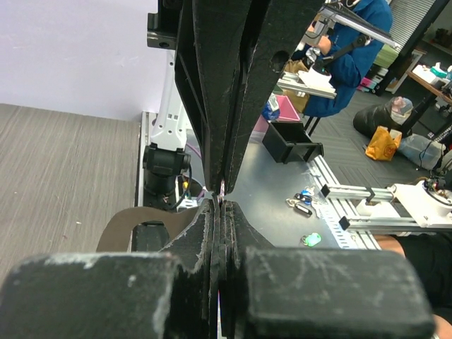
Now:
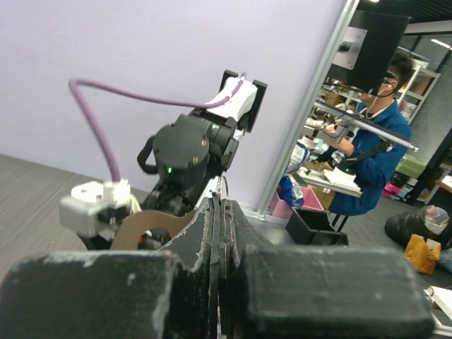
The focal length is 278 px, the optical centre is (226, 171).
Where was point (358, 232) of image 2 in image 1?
[328, 128]
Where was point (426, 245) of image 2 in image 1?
[389, 135]
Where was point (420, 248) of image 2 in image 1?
[384, 138]
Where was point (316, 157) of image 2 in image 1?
[290, 58]
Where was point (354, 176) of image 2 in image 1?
[329, 76]
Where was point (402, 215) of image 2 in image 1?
[371, 108]
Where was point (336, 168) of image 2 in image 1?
[311, 68]
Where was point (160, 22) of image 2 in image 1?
out of view
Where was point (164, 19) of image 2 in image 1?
out of view
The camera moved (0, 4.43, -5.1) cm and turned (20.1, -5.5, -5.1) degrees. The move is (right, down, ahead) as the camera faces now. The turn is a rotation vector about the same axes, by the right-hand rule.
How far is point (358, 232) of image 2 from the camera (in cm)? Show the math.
In image 1: (328, 128)
Lens distortion: small
Without the rotation = (328, 128) rotated by (-20.1, 5.5, 5.1) degrees = (361, 238)
Parallax in y = 238 - 232 = 6 px, too small to triangulate
Depth by eye ≈ 299.5 cm
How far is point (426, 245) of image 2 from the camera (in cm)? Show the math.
In image 1: (389, 135)
Lens distortion: small
Without the rotation = (389, 135) rotated by (-20.1, 5.5, 5.1) degrees = (431, 252)
Parallax in y = 252 - 245 = 7 px, too small to triangulate
Depth by eye ≈ 266.0 cm
